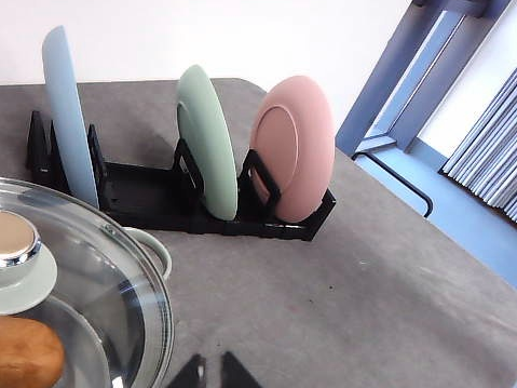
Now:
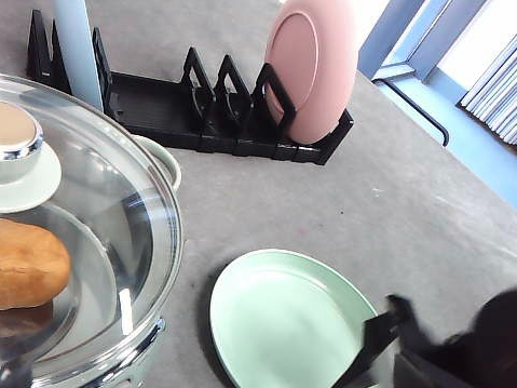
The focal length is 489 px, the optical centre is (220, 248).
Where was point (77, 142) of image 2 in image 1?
[74, 236]
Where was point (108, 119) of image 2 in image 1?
[103, 215]
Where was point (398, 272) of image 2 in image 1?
[390, 346]
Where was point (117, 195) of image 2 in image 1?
[111, 283]
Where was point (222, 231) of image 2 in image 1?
[214, 311]
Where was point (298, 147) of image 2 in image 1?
[285, 225]
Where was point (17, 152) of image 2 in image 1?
[17, 259]
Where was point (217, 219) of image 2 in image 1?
[209, 299]
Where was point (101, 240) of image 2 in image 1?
[96, 328]
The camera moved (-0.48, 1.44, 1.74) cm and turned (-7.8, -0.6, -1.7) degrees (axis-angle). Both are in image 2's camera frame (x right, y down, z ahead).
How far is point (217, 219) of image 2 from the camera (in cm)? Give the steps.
In image 1: (209, 299)
Lens distortion: small
Corrected for the turn = (209, 299) rotated by (7.8, 0.6, 1.7) degrees = (214, 232)
Parallax in y = 232 - 219 = 13 px
Pixels from centre = 232 - 248 = -16 px
Depth = (focal length * move down - pixels from centre * move ahead) / parallax = (489 * 1.44 - (-16) * 1.74) / 13 = (704.16 - (-27.84)) / 13 = 732 / 13 = 56.3 cm
